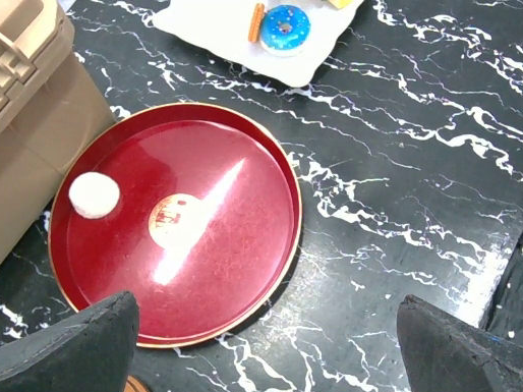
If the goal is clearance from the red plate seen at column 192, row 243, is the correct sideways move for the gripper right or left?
right
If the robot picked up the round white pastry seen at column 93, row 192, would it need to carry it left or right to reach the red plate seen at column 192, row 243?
right
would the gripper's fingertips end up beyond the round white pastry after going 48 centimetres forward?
yes
